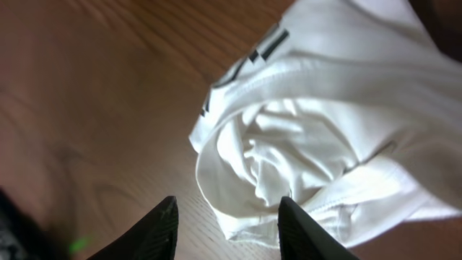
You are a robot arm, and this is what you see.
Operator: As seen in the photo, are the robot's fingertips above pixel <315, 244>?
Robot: yes
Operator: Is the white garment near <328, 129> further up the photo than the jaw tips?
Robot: yes
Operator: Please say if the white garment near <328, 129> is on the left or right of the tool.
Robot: right
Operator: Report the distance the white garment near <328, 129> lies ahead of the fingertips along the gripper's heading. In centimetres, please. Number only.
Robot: 6.8
